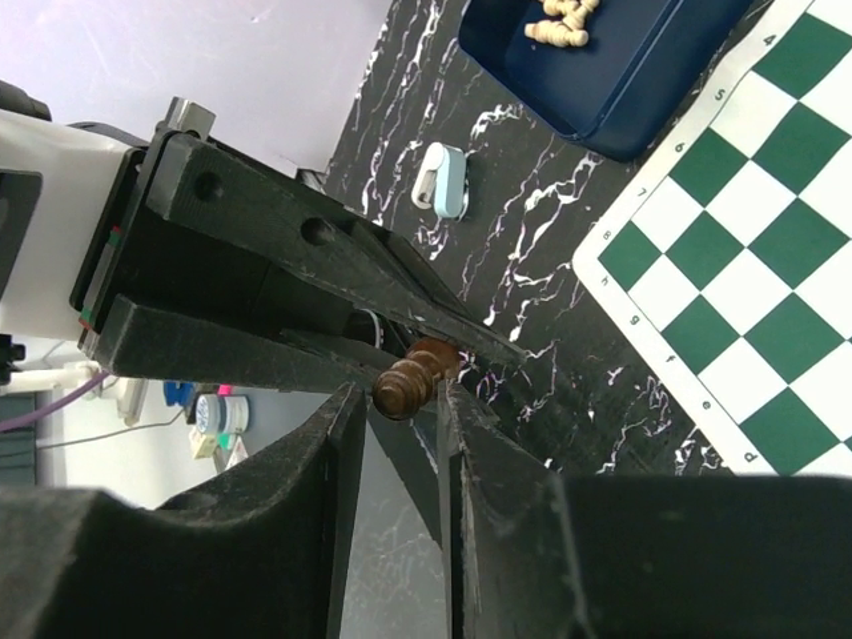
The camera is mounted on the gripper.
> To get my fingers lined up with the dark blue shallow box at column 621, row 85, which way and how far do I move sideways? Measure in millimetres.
128 right
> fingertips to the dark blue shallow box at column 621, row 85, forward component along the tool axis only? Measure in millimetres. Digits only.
251
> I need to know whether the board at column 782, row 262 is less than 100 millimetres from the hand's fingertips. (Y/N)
N
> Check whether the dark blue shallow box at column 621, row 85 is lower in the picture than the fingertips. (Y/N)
N
